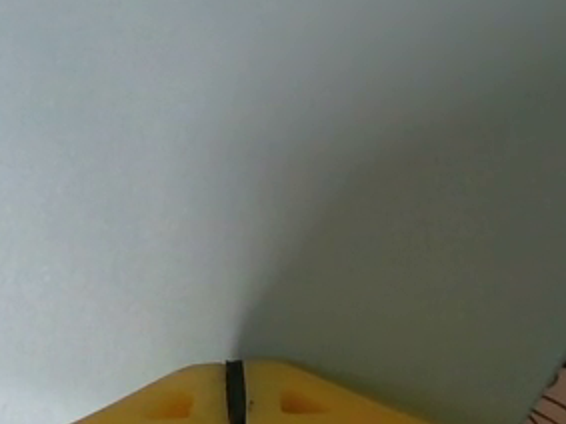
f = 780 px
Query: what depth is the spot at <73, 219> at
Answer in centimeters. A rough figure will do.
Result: In camera coordinates, the spot at <73, 219> has a depth of 10 centimeters.
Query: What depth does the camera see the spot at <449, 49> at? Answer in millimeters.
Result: Along the camera's viewing axis, the spot at <449, 49> is 71 millimeters out.
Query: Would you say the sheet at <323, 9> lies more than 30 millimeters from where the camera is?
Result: Yes
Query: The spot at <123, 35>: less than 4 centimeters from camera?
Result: No
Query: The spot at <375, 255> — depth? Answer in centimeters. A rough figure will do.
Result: The distance from the camera to the spot at <375, 255> is 8 centimeters.
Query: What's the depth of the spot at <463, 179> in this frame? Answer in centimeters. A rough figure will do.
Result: Along the camera's viewing axis, the spot at <463, 179> is 8 centimeters out.
